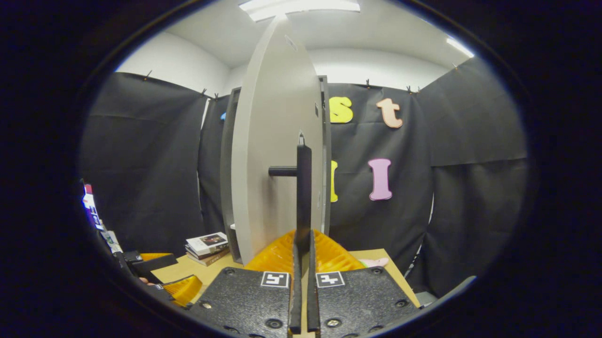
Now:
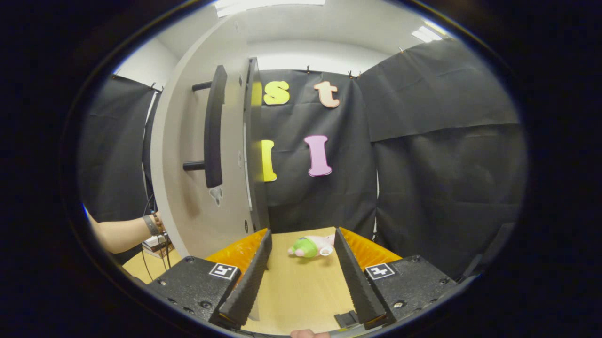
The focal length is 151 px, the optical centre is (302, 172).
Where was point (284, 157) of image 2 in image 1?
[347, 180]
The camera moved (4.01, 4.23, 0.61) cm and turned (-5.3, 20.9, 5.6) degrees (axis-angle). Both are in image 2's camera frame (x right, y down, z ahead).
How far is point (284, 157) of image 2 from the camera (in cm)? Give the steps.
In image 1: (347, 180)
Lens distortion: small
Corrected for the turn = (347, 180) rotated by (5.3, -20.9, -5.6) degrees = (291, 164)
Parallax in x = 291 − 284 = 7 px, too small to triangulate
Depth by eye ≈ 79.1 cm
